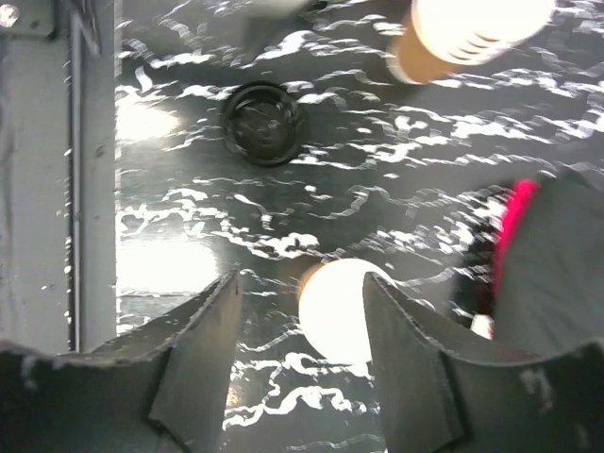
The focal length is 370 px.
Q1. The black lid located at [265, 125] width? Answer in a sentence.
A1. From the image, the width of the black lid located at [265, 125] is estimated at 3.5 inches.

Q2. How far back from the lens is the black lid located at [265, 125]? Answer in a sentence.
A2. From where the picture was taken, the black lid located at [265, 125] is about 15.5 inches away.

